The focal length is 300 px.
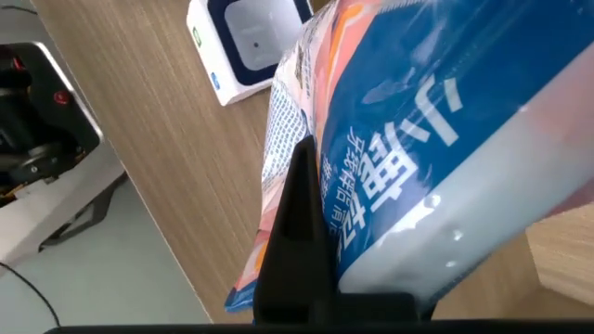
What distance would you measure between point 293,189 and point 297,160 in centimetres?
1.1

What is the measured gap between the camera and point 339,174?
0.073 m

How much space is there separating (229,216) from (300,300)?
0.943ft

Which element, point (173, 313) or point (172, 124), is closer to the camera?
point (172, 124)

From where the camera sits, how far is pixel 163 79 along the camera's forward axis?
311 mm

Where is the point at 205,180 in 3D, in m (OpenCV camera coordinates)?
(-0.101, 0.018, 0.330)

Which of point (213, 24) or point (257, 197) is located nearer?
point (213, 24)

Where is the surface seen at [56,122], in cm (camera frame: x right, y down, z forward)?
(-58.1, -9.7, 71.6)

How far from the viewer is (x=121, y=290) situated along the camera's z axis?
40.34 inches

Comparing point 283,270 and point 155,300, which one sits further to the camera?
point 155,300

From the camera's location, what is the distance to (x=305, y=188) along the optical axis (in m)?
0.086

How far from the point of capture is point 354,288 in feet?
0.220

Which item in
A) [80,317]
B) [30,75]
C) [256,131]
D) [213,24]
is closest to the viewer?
[213,24]

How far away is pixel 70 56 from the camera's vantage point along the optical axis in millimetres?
283

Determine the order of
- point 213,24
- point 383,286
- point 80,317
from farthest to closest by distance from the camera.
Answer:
point 80,317
point 213,24
point 383,286

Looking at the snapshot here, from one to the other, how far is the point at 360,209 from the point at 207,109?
0.292 meters

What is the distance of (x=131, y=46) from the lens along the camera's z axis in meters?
0.299

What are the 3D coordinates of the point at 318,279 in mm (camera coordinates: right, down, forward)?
(4, 26, 67)

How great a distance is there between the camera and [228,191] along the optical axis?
338 millimetres

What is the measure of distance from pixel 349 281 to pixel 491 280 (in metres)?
0.531

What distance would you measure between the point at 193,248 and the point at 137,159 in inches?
4.37

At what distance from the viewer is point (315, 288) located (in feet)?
0.217

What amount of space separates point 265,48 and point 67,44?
0.187 meters
